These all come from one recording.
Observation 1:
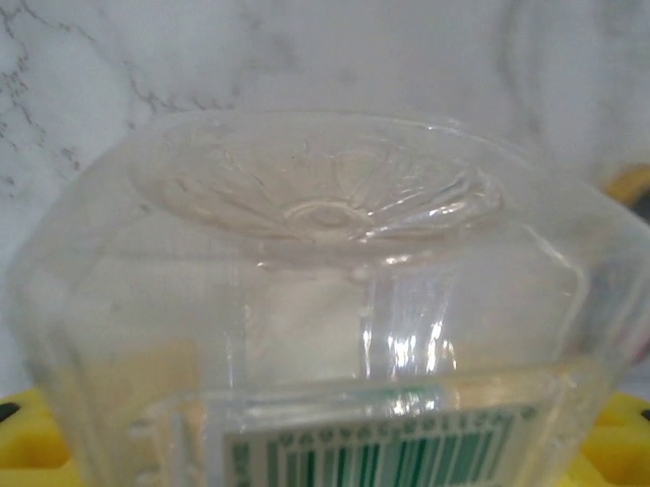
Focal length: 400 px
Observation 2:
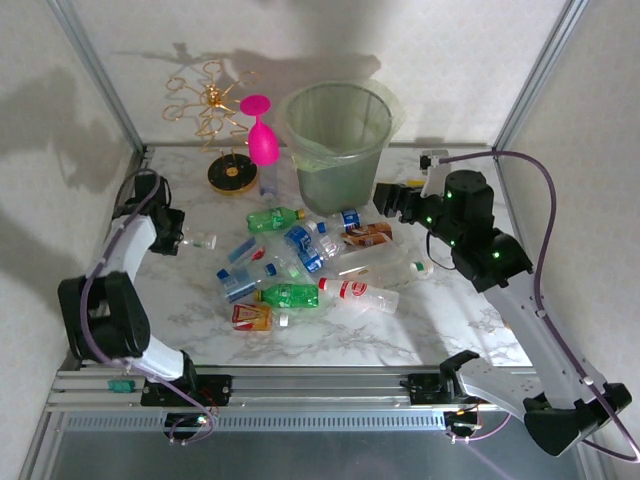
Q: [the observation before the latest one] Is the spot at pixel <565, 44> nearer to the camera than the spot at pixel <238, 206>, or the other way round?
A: the spot at pixel <238, 206>
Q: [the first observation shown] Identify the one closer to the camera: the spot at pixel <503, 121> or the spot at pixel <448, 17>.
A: Closer: the spot at pixel <448, 17>
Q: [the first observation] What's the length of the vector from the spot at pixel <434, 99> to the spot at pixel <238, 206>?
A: Close to 11.0 cm.
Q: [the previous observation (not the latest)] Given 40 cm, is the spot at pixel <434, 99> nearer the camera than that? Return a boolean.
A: True
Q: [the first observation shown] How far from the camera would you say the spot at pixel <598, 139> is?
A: It's roughly 25.0 cm from the lens.
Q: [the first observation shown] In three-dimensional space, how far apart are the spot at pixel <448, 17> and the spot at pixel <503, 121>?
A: My estimate is 6.4 cm.
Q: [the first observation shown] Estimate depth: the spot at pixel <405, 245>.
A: Its depth is about 21.7 cm.
